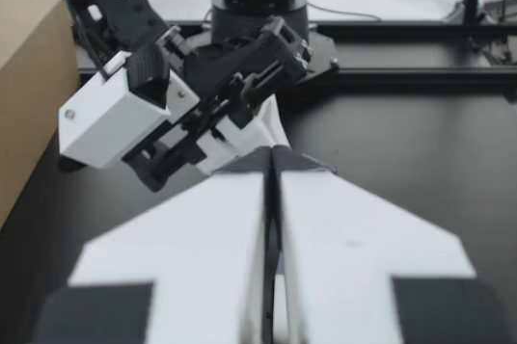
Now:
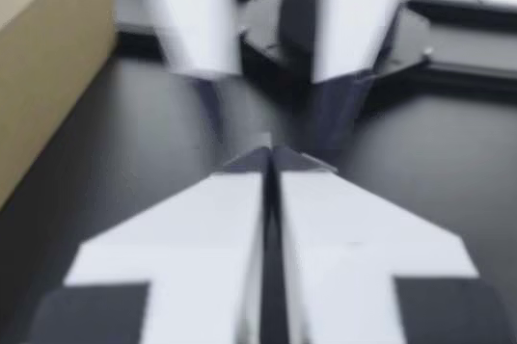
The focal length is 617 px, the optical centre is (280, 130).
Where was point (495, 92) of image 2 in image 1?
[391, 86]
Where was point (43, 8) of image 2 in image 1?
[27, 54]
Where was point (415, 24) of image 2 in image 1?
[323, 41]
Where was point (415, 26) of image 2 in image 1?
[324, 42]
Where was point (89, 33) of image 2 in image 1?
[59, 75]
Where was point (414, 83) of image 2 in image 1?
[327, 86]
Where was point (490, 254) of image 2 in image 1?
[392, 195]
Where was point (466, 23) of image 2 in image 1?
[365, 38]
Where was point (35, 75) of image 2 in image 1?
[25, 107]
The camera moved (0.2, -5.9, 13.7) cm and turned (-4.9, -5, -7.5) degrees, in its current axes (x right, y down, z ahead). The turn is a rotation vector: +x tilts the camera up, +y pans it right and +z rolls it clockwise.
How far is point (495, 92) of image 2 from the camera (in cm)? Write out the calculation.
In image 1: (391, 86)
Lens distortion: small
Corrected for the turn = (391, 86) rotated by (4.9, 5, 7.5) degrees = (457, 50)
Shift in y = 50 − 92 = -42 px
Pixels from centre = 50 − 130 = -80 px
Depth = (focal length × move down − pixels from centre × move ahead) ÷ shift = (617 × (-5.9) − (-80) × 13.7) ÷ (-42) = (-3640.3 − (-1096)) ÷ (-42) = -2544.3 ÷ (-42) = 60.6 cm
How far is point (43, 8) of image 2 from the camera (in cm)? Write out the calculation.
In image 1: (27, 54)
Lens distortion: small
Corrected for the turn = (27, 54) rotated by (4.9, 5, 7.5) degrees = (99, -26)
Shift in x = 99 − 43 = 56 px
Pixels from centre = 99 − 280 = -181 px
Depth = (focal length × move right − pixels from centre × move ahead) ÷ shift = (617 × 0.2 − (-181) × 13.7) ÷ 56 = (123.4 − (-2479.7)) ÷ 56 = 2603.1 ÷ 56 = 46.5 cm
